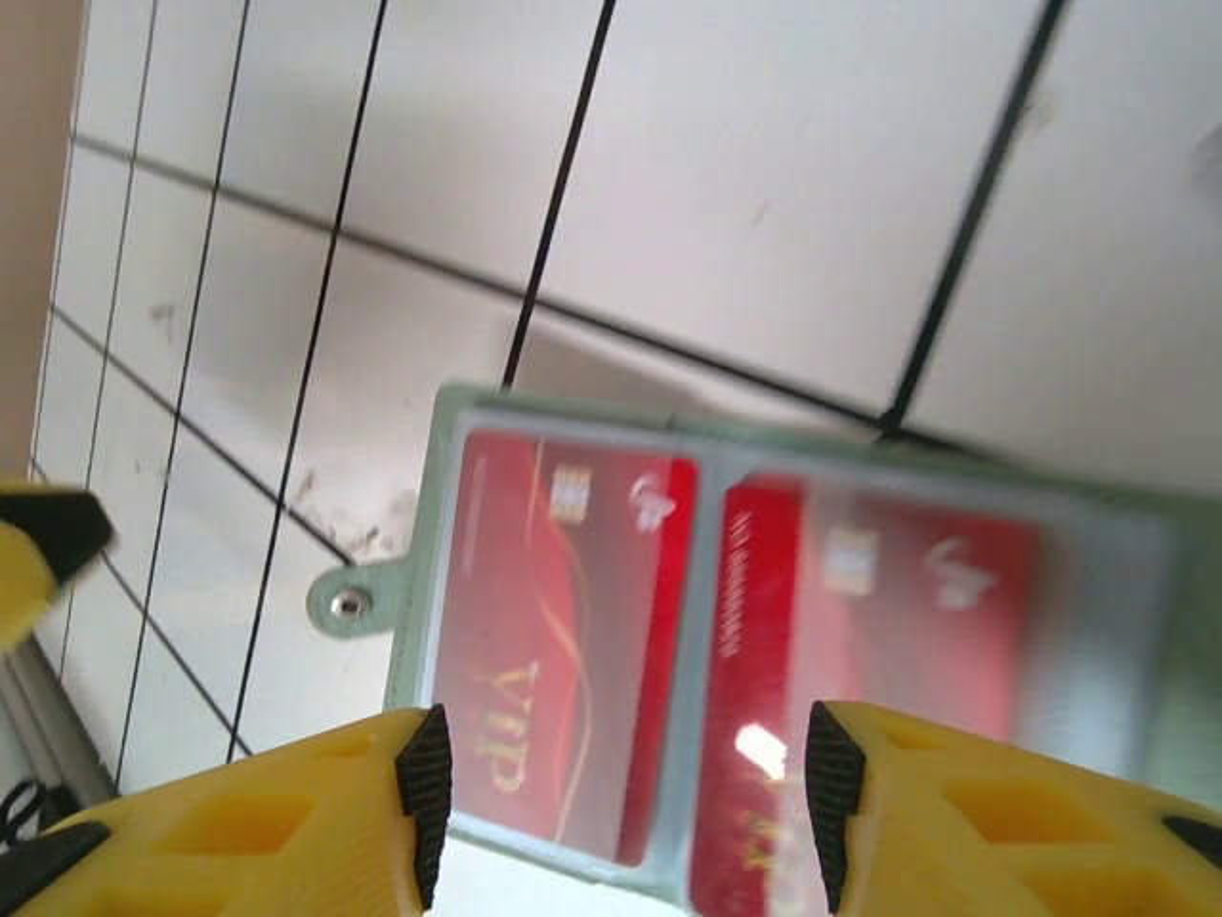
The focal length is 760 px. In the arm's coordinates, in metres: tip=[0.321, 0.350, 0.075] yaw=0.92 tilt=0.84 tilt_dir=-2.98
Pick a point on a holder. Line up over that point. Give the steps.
Holder: pixel (705, 633)
Spot straight below the gripper: (809, 675)
Error right in the picture ≈ -0.023 m
Error up in the picture ≈ 0.005 m
Picture right, in the arm's axes = (cos(yaw), sin(yaw)) = (cos(0.92), sin(0.92)) = (0.606, 0.796)
Picture up, in the arm's axes = (-sin(yaw), cos(yaw)) = (-0.796, 0.606)
Move = error right × picture right + error up × picture up = -0.023 × (0.606, 0.796) + 0.005 × (-0.796, 0.606) = (-0.018, -0.015) m
Goal = tip + move = (0.321, 0.350) + (-0.018, -0.015) = (0.303, 0.335) m
Distance to move = √((-0.018)² + (-0.015)²) = 0.023 m
Lined up already (within 0.02 m)? 0.023 ≥ 0.02, so no
